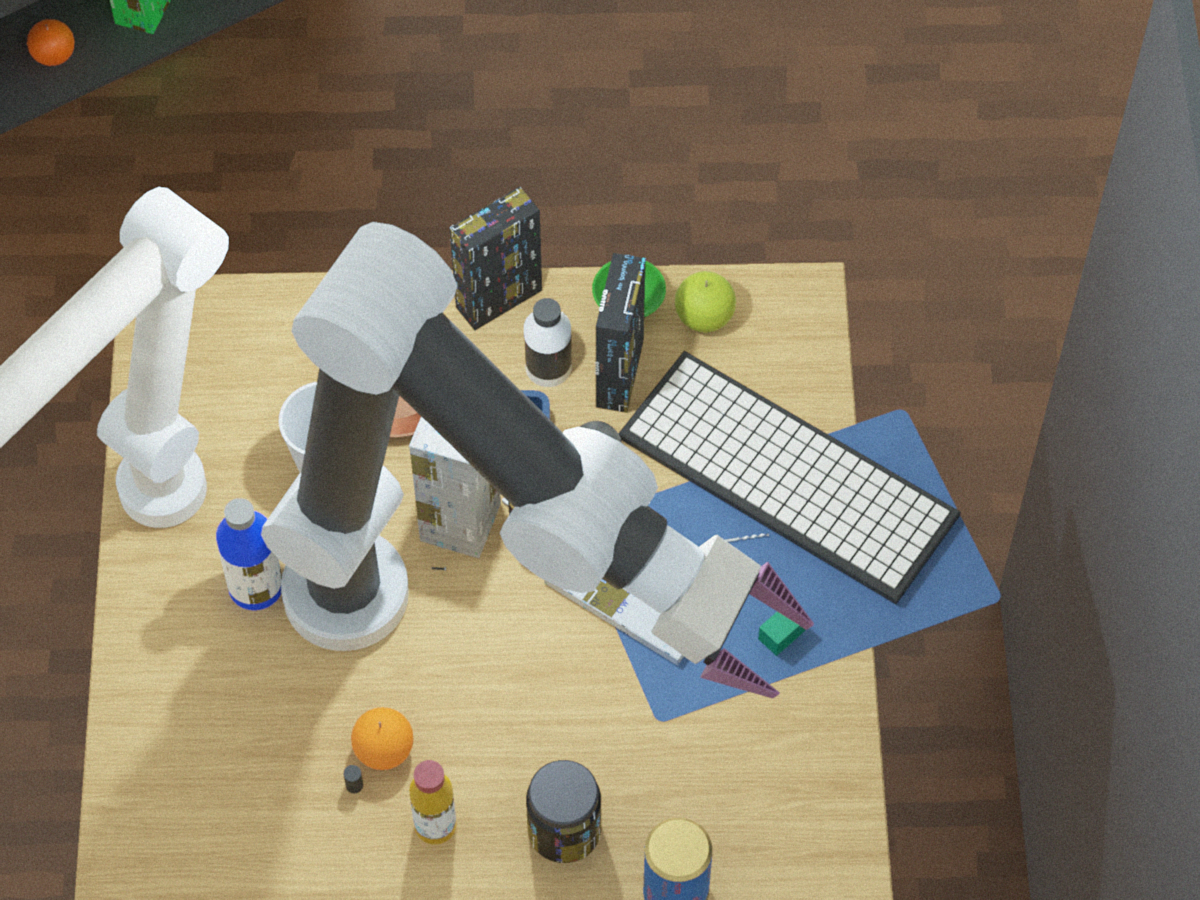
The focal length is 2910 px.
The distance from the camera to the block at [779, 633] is 3.03 meters.
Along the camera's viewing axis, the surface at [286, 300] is 3.27 meters out.
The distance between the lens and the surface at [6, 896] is 3.82 meters.
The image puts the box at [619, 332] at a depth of 3.06 meters.
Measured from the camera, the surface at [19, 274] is 4.30 meters away.
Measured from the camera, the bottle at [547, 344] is 3.14 meters away.
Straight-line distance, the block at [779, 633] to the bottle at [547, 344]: 0.41 meters.
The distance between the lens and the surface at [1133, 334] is 3.05 meters.
